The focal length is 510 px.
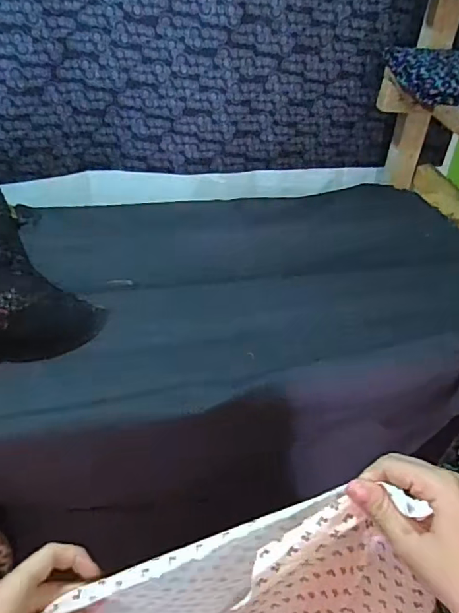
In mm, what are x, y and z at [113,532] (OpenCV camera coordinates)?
(-188, 368, 855)

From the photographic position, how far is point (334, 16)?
955mm

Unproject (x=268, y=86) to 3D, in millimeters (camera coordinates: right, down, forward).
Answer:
(80, -443, 1016)

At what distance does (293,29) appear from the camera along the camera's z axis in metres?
0.95

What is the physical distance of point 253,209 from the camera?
97.8 centimetres

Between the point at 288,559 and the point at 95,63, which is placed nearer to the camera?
the point at 288,559

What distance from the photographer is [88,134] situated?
102.4cm

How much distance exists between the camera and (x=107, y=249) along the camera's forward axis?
934 millimetres

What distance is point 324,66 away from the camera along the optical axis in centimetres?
101.2

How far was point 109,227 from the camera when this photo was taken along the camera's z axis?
3.083ft

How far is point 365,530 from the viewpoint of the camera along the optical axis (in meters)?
0.35

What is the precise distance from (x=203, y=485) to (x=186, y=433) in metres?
0.09

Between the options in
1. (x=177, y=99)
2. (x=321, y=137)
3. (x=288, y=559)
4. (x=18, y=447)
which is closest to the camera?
(x=288, y=559)

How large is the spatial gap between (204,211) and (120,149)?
0.778ft

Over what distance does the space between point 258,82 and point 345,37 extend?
7.58 inches

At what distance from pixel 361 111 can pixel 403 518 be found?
97.3 cm

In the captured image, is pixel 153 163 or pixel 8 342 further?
pixel 153 163

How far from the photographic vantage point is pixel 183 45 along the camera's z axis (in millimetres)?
935

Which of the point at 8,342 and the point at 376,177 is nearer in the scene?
the point at 8,342

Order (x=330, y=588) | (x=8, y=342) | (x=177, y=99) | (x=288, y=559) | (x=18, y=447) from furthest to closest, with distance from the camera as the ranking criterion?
1. (x=177, y=99)
2. (x=18, y=447)
3. (x=8, y=342)
4. (x=330, y=588)
5. (x=288, y=559)

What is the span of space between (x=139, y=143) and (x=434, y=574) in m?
0.94

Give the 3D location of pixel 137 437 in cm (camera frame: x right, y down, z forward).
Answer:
(-15.0, 21.3, 85.2)

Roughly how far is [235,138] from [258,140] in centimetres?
5.3
